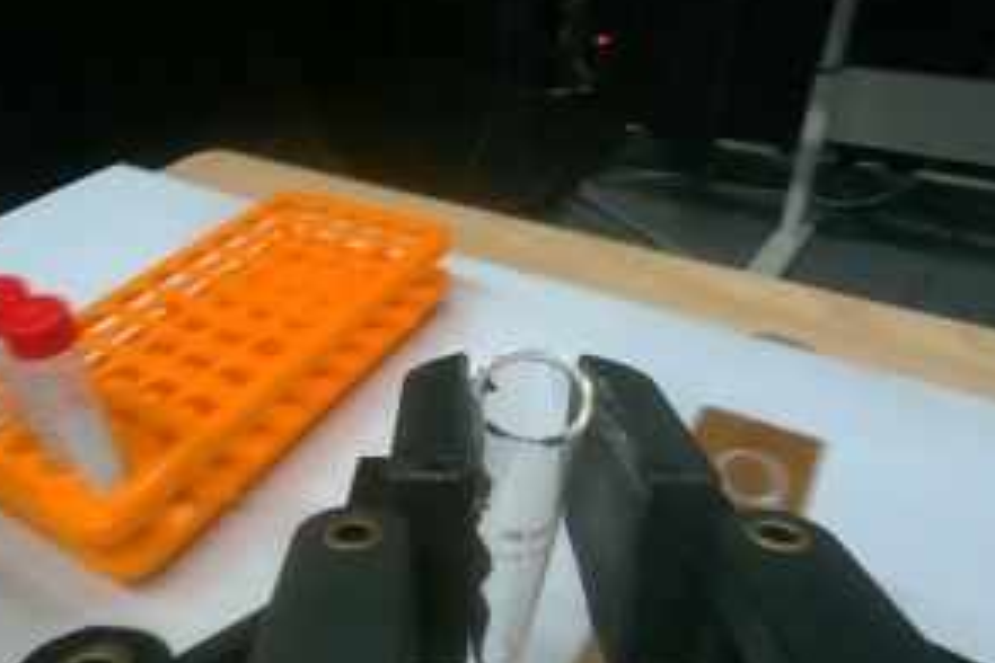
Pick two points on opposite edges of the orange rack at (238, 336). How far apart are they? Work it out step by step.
Real size ≈ 23.7 cm
Edge pixels: (4, 510), (446, 240)
Apparent size = sqrt((446 - 4)^2 + (510 - 240)^2) = 518 px
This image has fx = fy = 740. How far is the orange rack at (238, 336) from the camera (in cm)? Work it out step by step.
Depth = focal length * real size / apparent size = 740 * 23.7 / 518 = 33.9 cm
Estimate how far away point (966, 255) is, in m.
1.583
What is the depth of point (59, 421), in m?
0.238
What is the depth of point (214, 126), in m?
1.522
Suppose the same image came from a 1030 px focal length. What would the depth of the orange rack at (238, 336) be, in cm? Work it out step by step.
Depth = focal length * real size / apparent size = 1030 * 23.7 / 518 = 47.1 cm
